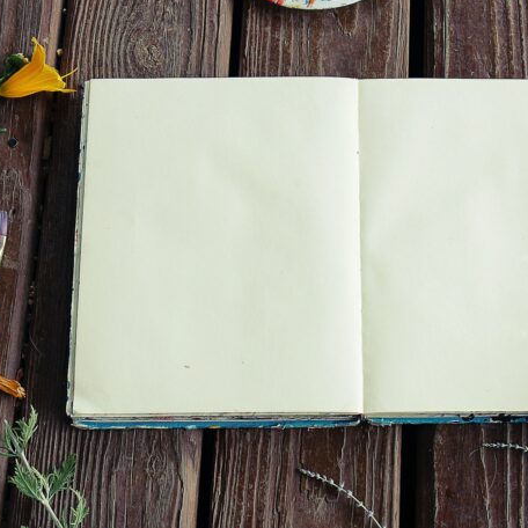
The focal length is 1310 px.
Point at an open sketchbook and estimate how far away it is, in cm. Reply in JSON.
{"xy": [356, 254], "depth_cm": 86.8}
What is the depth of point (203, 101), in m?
0.891
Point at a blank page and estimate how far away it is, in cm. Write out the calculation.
Location: (218, 248)
Edges: (204, 415), (229, 81)
Size in the image = √((229 - 204)² + (415 - 81)²) = 335 px
True size ≈ 22.2 cm
Depth = focal length · true size / size in the image = 1310 · 22.2 / 335 = 86.8 cm
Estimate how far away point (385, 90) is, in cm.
89.5
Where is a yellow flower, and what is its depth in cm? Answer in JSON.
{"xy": [33, 79], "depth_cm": 88.2}
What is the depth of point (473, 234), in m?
0.875
